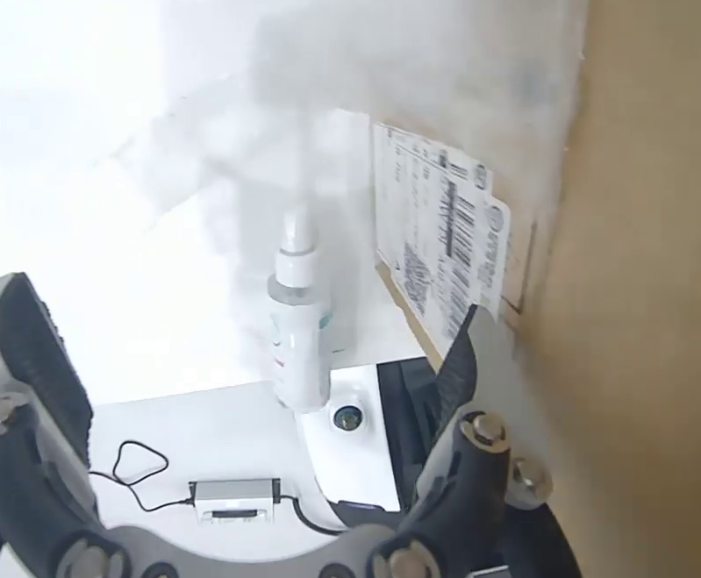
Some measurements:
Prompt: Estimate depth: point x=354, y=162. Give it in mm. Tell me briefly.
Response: The distance between the lens and point x=354, y=162 is 245mm.

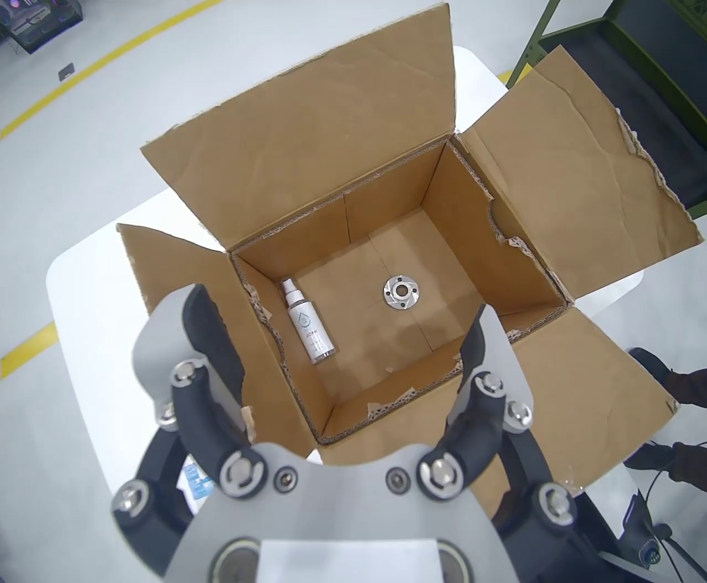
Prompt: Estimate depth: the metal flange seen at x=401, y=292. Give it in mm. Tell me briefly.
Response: The distance between the lens and the metal flange seen at x=401, y=292 is 427mm.

